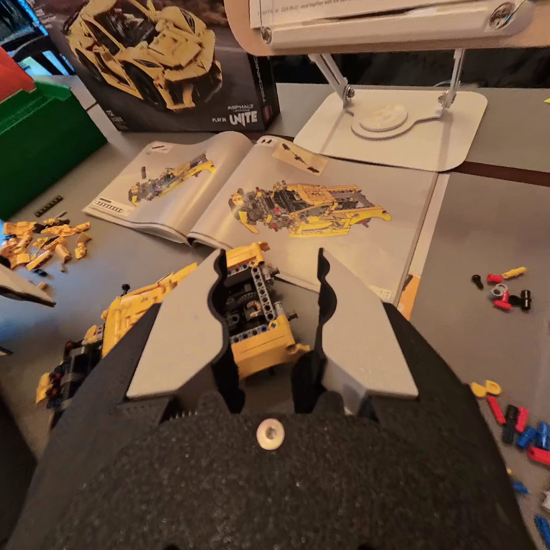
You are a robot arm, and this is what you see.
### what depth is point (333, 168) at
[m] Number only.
0.311

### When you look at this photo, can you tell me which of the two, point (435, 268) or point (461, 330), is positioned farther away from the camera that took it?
point (435, 268)

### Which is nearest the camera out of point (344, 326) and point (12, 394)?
point (344, 326)

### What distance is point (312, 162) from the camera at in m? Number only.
0.315

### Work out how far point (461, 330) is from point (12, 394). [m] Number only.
0.462

